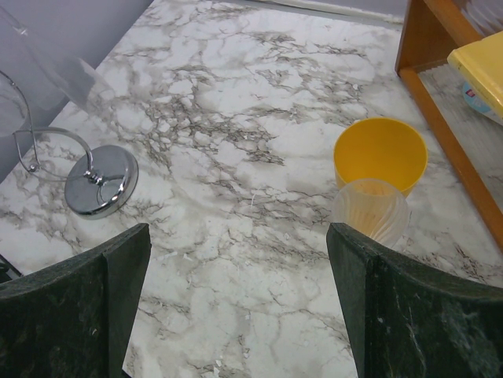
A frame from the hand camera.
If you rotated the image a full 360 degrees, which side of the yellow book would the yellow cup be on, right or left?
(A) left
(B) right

A

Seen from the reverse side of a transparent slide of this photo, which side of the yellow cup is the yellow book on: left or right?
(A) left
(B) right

A

